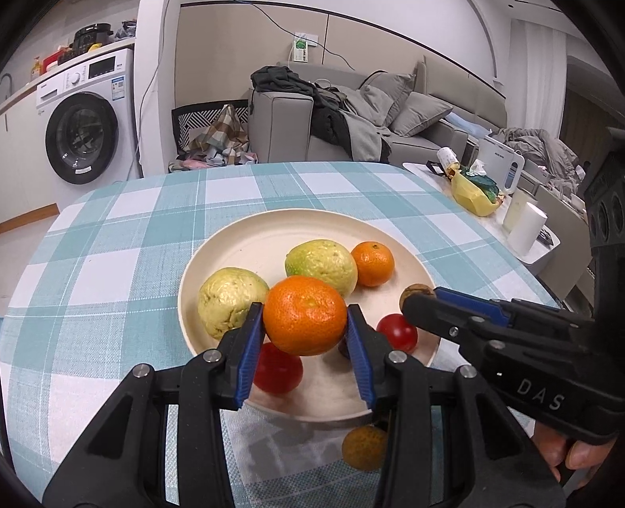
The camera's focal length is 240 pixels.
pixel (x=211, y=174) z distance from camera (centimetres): 36
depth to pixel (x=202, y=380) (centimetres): 6
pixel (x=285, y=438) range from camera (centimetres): 11
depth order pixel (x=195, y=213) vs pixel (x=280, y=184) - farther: pixel (x=280, y=184)
